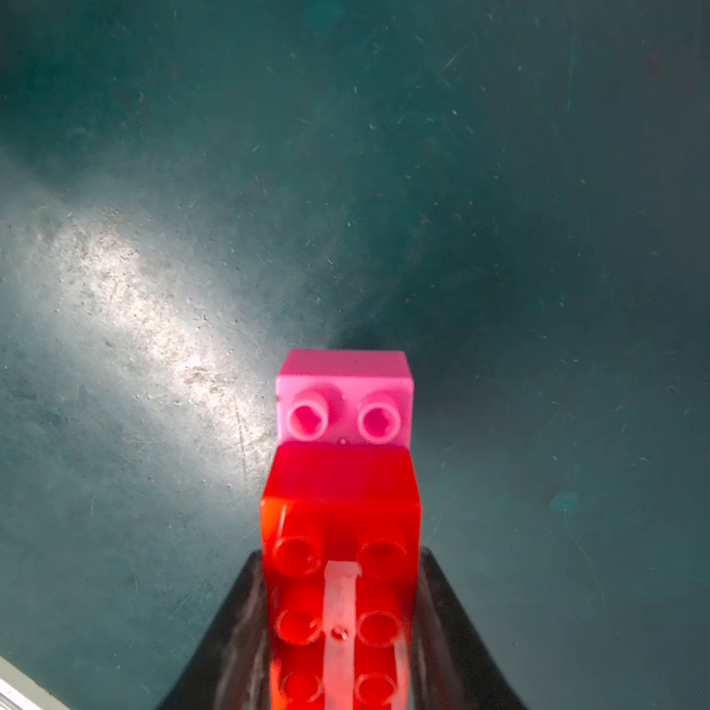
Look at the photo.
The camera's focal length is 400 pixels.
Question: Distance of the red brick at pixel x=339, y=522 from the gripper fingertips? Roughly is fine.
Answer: 3 cm

